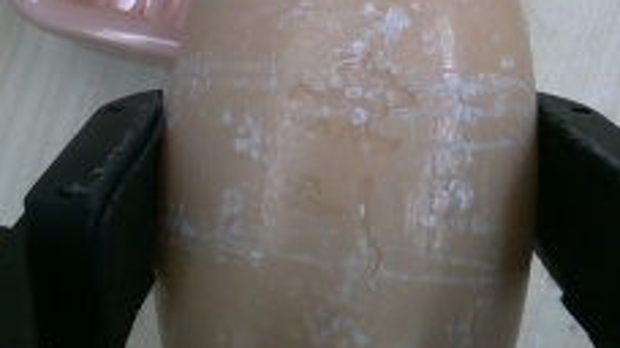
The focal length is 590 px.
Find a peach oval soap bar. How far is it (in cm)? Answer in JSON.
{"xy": [349, 145], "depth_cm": 7.2}
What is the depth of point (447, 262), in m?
0.07
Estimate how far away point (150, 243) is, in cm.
8.2
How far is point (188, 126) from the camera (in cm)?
7.9
